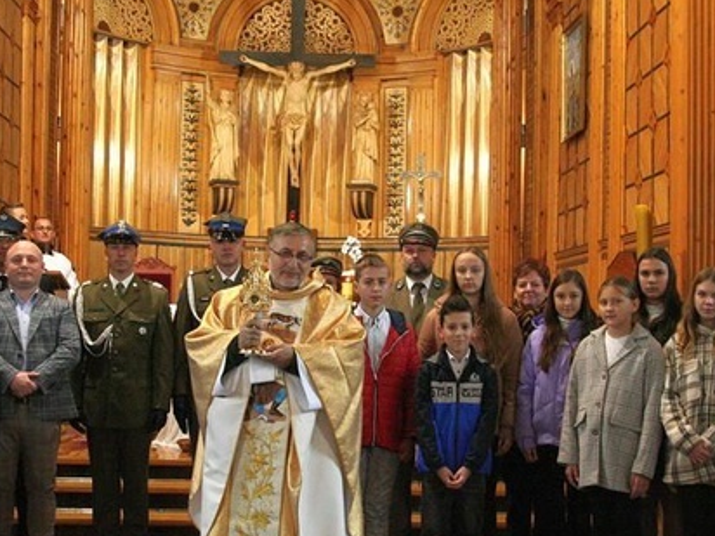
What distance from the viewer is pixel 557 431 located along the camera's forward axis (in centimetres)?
577

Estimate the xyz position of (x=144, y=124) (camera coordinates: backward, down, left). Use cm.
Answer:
(-1515, -183, 270)

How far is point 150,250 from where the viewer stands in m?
14.9

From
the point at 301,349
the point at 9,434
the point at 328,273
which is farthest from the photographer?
the point at 328,273

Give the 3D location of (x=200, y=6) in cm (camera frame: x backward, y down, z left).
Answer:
(-1570, -343, 206)

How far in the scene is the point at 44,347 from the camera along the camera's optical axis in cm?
606

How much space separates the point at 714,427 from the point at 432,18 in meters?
11.2

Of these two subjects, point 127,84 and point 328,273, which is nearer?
point 328,273

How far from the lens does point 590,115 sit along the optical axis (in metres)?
11.8

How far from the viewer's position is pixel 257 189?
50.9 feet

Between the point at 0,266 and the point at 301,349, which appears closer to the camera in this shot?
the point at 301,349

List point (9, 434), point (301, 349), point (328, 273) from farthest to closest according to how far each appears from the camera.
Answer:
point (328, 273)
point (9, 434)
point (301, 349)

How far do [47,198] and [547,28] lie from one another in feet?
19.7

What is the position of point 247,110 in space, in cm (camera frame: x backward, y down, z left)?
(-1557, -206, 144)

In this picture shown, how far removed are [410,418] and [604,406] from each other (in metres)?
0.98

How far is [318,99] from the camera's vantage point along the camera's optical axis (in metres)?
15.5

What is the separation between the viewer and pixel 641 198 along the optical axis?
33.3 ft

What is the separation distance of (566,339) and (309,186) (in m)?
9.86

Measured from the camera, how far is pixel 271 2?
52.3 ft

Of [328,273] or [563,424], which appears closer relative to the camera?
[563,424]

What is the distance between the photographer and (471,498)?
5.46m

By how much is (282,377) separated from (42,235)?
14.5 ft

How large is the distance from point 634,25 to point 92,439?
643 centimetres
